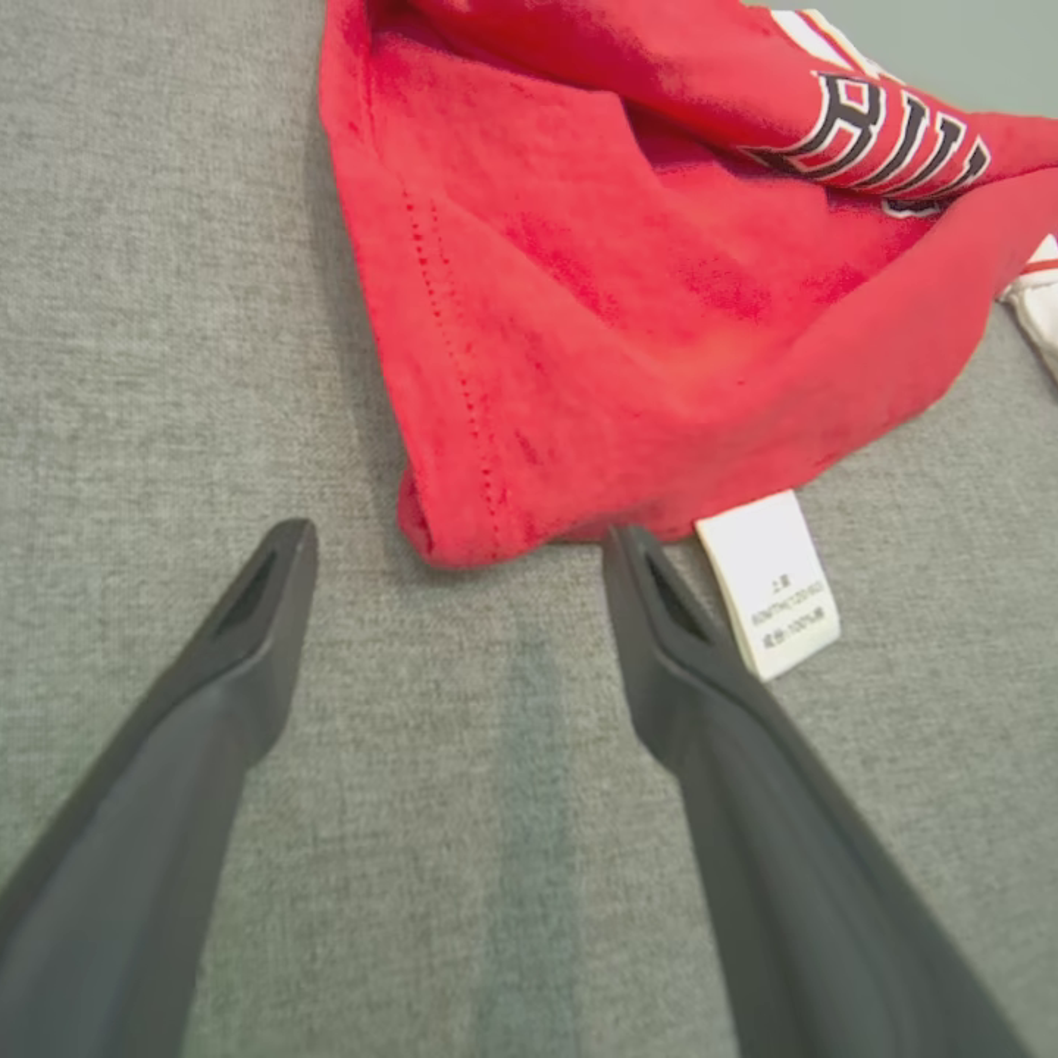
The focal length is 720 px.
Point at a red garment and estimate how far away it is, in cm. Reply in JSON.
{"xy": [669, 313], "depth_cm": 15.4}
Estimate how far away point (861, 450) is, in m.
0.17
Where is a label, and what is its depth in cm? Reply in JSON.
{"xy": [779, 600], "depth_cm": 13.6}
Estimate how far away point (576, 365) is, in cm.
12.4
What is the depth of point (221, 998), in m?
0.09
